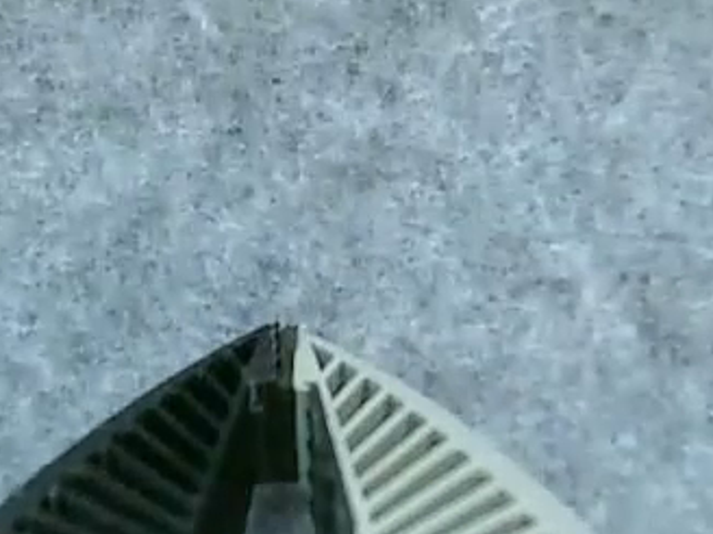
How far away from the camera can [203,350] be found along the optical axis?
0.125m

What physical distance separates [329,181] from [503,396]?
3.4 centimetres

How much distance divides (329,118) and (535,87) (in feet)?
0.083

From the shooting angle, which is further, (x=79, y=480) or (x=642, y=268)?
(x=642, y=268)

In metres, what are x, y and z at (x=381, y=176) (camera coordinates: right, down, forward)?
(0.003, -0.011, 0.120)

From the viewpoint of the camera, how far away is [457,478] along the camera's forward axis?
9.9cm

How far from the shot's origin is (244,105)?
4.74 inches

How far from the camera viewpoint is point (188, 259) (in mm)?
123

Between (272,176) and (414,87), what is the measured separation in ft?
0.068

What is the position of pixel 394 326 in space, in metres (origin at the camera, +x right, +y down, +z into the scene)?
(0.005, 0.007, 0.123)

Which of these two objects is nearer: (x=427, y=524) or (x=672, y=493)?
(x=427, y=524)

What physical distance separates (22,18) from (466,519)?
80 mm

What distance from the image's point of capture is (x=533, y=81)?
0.387 feet

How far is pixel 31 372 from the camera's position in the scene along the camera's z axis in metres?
0.126

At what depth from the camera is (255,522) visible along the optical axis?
124 millimetres

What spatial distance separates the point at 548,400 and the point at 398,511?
34 millimetres

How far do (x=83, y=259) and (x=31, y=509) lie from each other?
38 mm

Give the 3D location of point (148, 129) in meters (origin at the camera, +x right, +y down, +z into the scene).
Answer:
(-0.026, -0.017, 0.121)

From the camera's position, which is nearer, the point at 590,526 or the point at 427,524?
the point at 427,524

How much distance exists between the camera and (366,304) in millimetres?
123

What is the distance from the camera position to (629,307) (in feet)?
0.396
